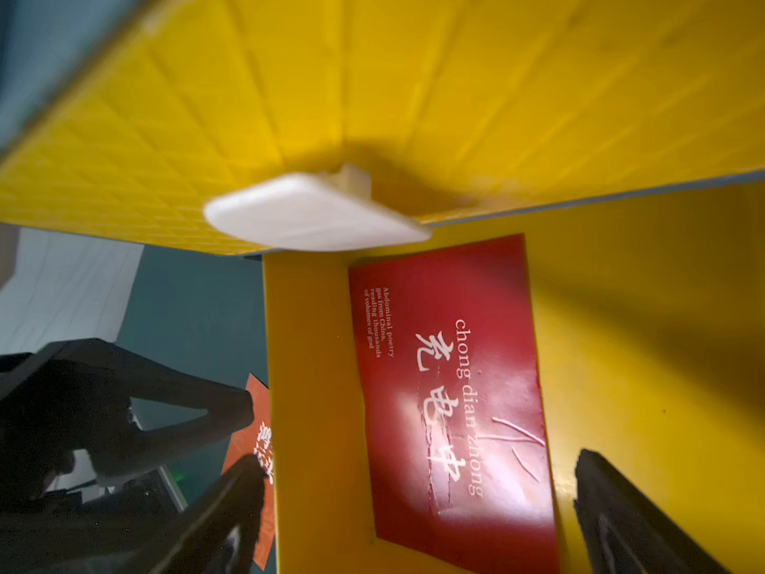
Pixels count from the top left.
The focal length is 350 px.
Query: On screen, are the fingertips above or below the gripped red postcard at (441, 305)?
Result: below
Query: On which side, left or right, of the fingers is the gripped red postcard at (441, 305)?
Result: right
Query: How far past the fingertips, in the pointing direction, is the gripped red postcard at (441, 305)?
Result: 0.096 metres
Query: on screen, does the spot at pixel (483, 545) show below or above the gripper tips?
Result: below
